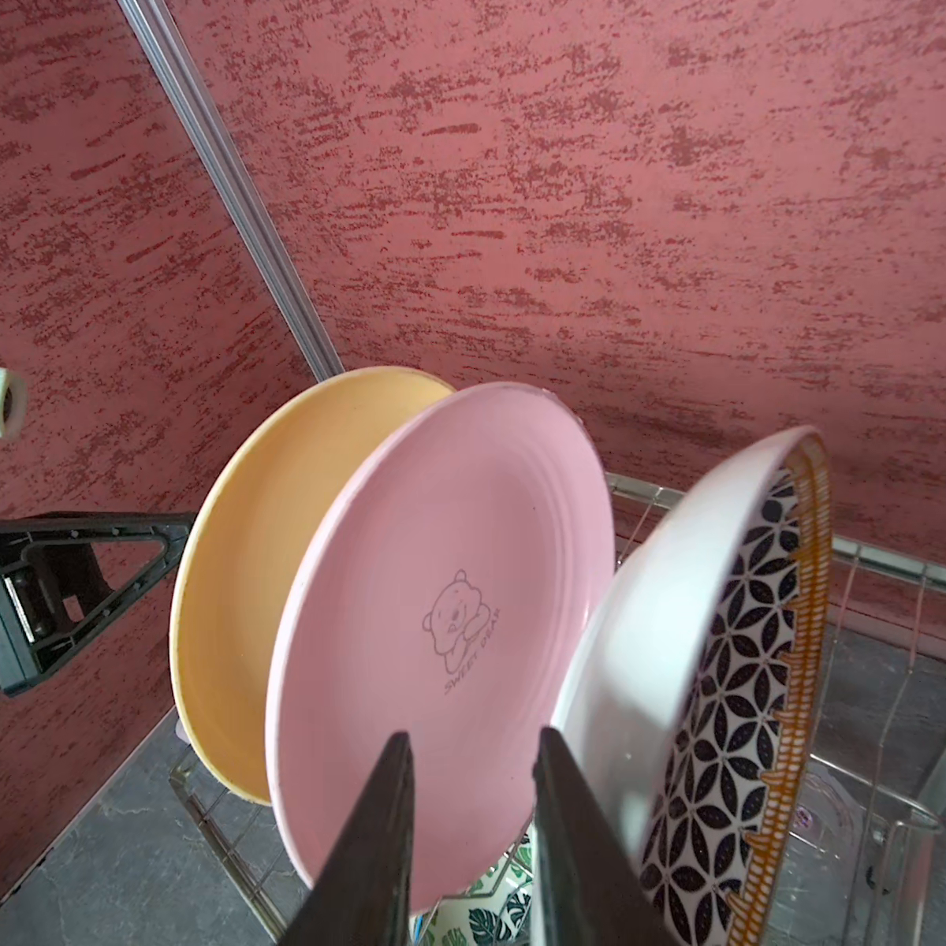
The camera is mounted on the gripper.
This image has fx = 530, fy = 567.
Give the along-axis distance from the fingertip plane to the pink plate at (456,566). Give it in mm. Approximately 118 mm.
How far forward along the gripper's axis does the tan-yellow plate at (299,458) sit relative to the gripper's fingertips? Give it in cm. Approximately 13.3 cm.
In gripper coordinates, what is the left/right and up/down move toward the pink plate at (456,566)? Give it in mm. 2 mm left and 49 mm down.
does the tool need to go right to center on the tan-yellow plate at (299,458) No.
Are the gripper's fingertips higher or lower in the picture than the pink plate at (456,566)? Lower.
